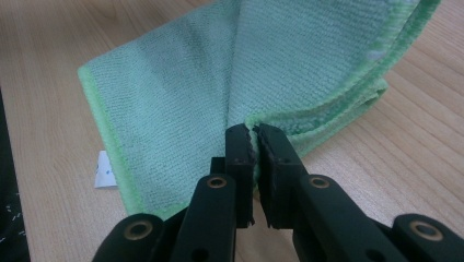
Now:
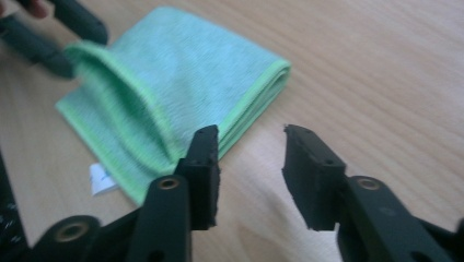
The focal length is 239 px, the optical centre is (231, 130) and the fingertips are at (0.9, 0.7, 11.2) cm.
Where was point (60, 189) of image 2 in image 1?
[67, 186]
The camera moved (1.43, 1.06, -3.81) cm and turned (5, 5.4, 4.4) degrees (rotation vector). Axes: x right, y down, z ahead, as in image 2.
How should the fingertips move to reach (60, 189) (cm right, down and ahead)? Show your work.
Match in image 1: (67, 186)
Lens distortion: small
Without the rotation = (67, 186) rotated by (-5, -5.4, -4.4) degrees = (32, 228)
Parallax in y = 228 - 189 = 39 px
Pixels from centre = 228 - 130 = 98 px
Depth = (focal length * move down - pixels from centre * move ahead) / parallax = (239 * 1.06 - 98 * (-3.81)) / 39 = (253.34 - (-373.38)) / 39 = 626.72 / 39 = 16.1 cm
Right of the camera ~ -11.7 cm
Down from the camera ~ 4.0 cm
Offset = (right, down, depth) - fingertips = (-11.7, 4.0, 16.1) - (0.9, 0.7, 11.2) = (-12.6, 3.3, 4.9) cm
Would closing now pinch that exact spot? no
